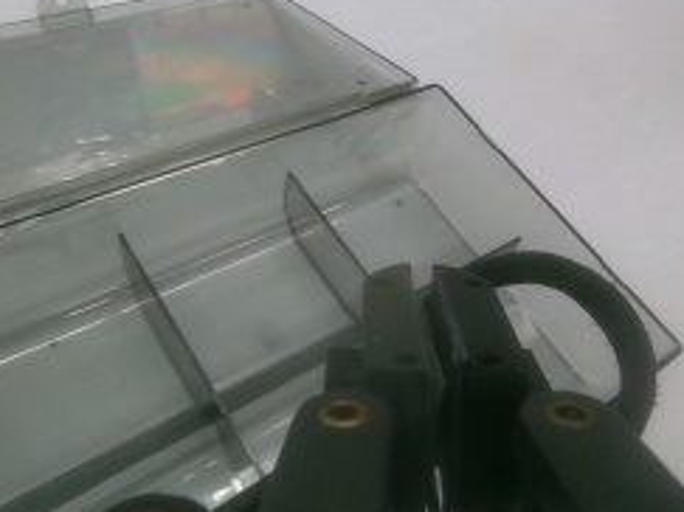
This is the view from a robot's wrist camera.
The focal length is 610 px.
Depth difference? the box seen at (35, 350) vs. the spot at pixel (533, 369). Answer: 9.9 cm
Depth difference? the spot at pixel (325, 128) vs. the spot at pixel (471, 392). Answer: 12.7 cm
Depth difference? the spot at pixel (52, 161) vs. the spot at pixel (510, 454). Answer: 14.0 cm
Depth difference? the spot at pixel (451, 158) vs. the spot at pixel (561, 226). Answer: 3.2 cm
